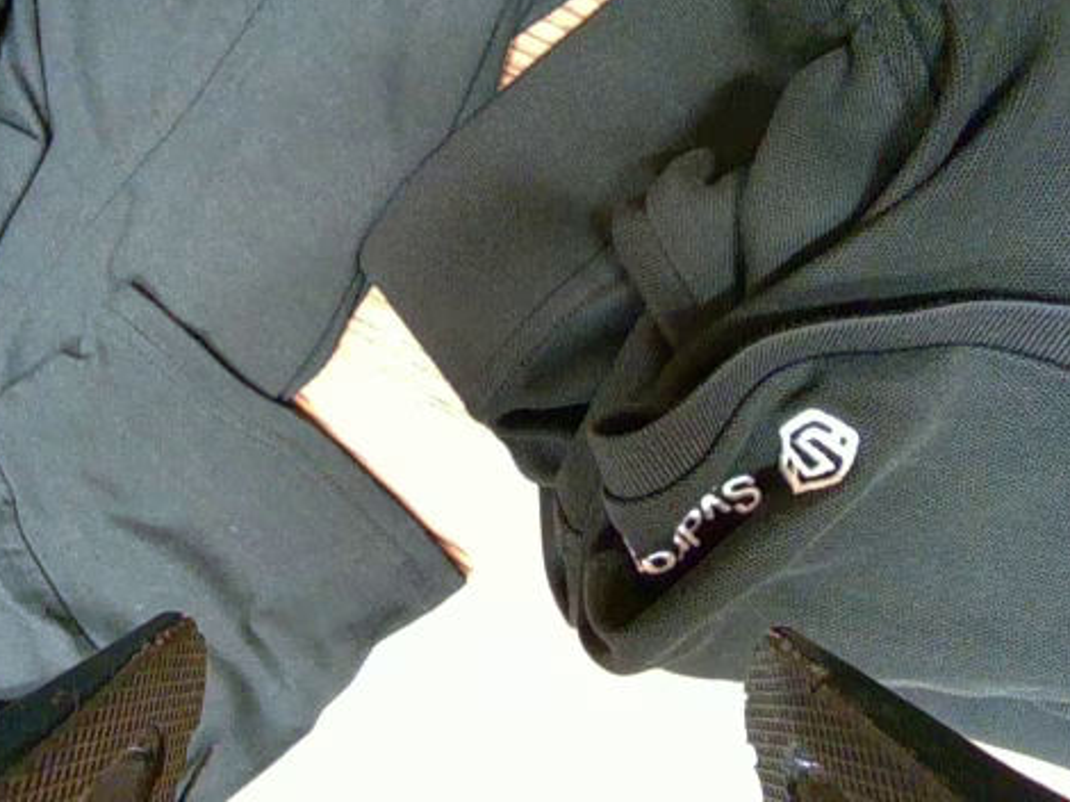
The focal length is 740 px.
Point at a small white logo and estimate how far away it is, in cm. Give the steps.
Pixel: (820, 438)
Edges: (809, 410), (828, 487)
Span in the image = sqrt((828 - 809)^2 + (487 - 410)^2) = 79 px
Real span: about 1.6 cm
Depth = focal length * real span / span in the image = 740 * 1.6 / 79 = 15.0 cm
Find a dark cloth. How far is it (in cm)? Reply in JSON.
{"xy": [804, 206], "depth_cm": 15.3}
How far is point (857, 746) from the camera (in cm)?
7.0
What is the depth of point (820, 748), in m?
0.078
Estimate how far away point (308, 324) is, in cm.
24.2
